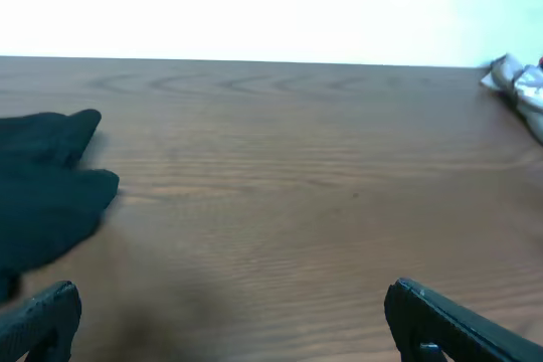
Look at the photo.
right of the claw: the dark cloth at 7,206? No.
How far ahead, along the approach direction, is the dark cloth at 7,206 from the gripper fingers? Reply in plain English. Still 12 centimetres.
